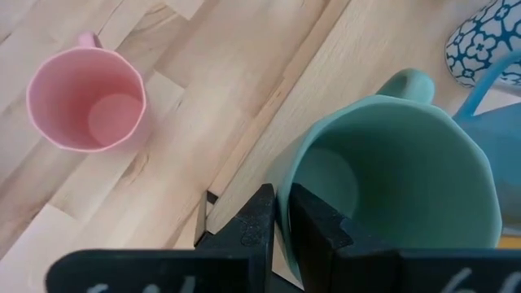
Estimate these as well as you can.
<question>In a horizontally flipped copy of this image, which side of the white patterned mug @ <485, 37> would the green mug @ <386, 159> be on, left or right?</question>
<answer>right</answer>
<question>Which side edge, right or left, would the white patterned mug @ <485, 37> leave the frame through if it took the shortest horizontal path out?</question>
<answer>right</answer>
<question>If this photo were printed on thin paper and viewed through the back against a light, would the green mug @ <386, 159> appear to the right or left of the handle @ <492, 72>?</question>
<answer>right</answer>
